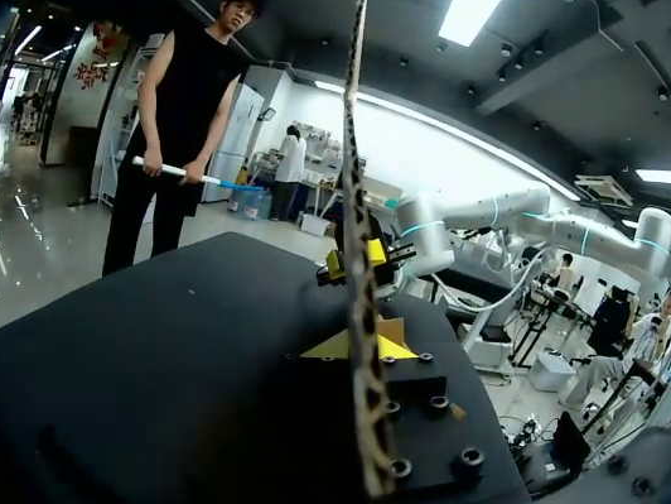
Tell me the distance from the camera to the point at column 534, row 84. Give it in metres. 2.01 m
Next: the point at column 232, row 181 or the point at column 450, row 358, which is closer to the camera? the point at column 450, row 358
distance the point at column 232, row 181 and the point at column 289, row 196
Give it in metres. 0.98 m
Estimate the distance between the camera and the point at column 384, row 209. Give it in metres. 4.37 m
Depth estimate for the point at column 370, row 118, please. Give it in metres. 4.39 m
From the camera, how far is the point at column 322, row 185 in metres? 4.28 m
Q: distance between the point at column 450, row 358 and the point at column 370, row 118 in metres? 4.75 m
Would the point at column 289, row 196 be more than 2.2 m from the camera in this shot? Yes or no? yes
